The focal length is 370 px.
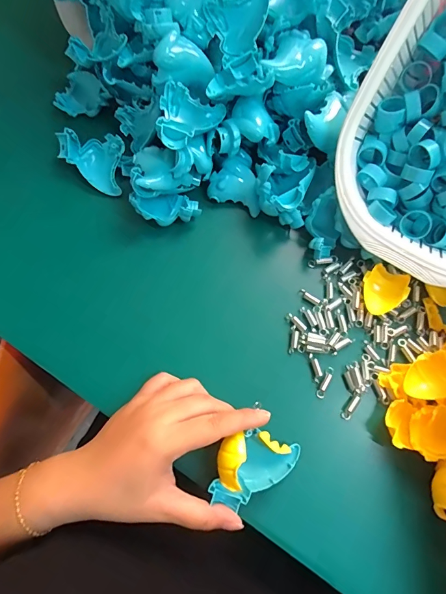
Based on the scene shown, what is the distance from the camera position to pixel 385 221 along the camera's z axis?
335mm

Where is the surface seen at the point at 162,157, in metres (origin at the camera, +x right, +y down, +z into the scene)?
(-0.057, -0.133, 0.351)

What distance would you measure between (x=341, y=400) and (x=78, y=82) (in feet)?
1.403

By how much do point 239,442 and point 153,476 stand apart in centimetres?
6.8

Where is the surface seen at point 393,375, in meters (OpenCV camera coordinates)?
(0.150, 0.069, 0.326)

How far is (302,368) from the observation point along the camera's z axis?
34.1 centimetres

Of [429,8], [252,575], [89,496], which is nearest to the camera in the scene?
[89,496]

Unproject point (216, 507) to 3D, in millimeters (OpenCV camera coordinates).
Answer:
(-5, 160, 279)

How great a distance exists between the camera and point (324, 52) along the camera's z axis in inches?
12.95

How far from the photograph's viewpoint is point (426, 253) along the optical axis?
328mm

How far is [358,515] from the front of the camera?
1.010 ft

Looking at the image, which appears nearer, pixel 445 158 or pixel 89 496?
pixel 89 496

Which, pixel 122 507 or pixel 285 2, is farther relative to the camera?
pixel 285 2

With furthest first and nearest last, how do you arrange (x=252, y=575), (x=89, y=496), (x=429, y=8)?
1. (x=252, y=575)
2. (x=429, y=8)
3. (x=89, y=496)

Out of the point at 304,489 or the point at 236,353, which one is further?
the point at 236,353

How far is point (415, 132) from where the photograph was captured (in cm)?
31.8

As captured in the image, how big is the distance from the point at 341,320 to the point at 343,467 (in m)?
0.129

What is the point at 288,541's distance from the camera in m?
0.312

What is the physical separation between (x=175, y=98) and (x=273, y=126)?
0.093m

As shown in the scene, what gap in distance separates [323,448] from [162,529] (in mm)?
154

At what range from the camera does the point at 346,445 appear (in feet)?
1.054

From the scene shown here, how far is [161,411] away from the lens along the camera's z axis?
0.285m

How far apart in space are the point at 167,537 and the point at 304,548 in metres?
0.116
